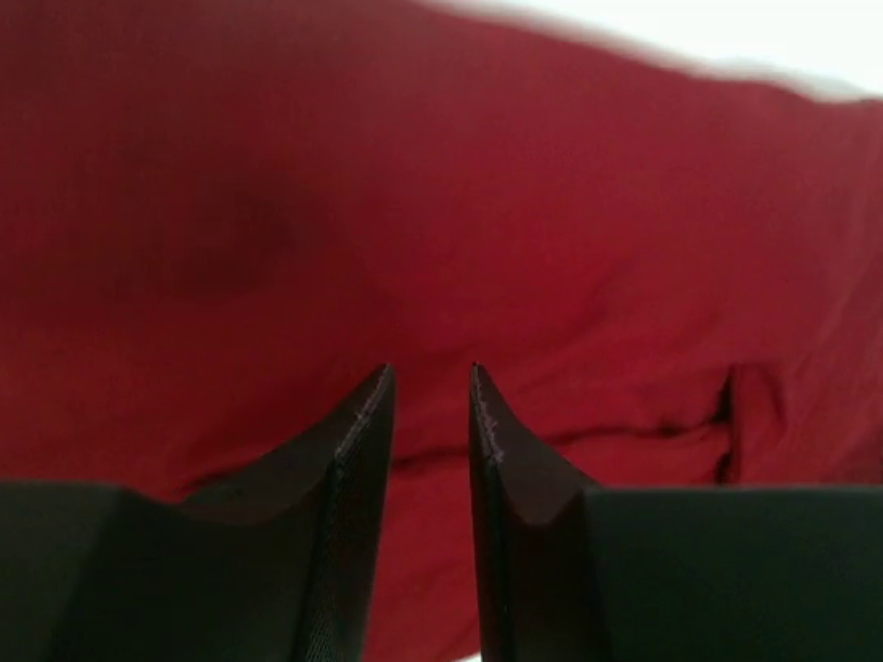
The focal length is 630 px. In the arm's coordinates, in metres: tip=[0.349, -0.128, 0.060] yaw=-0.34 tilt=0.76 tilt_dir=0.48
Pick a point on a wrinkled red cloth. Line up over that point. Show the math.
Wrinkled red cloth: at (234, 185)
Going straight down, the gripper lands at: (355, 320)
Offset right in the image ≈ -0.030 m
Offset up in the image ≈ 0.042 m
Image right, in the arm's axes = (cos(yaw), sin(yaw)) = (cos(-0.34), sin(-0.34)) = (0.943, -0.333)
Image up, in the arm's axes = (-sin(yaw), cos(yaw)) = (0.333, 0.943)
Move = offset right * image right + offset up * image up = -0.030 * (0.943, -0.333) + 0.042 * (0.333, 0.943) = (-0.014, 0.050) m
Target = tip + move = (0.349, -0.128) + (-0.014, 0.050) = (0.335, -0.078) m
Length of the move = sqrt((-0.014)^2 + 0.050^2) = 0.052 m
Lined up already (within 0.02 m)? 0.052 >= 0.02, so no
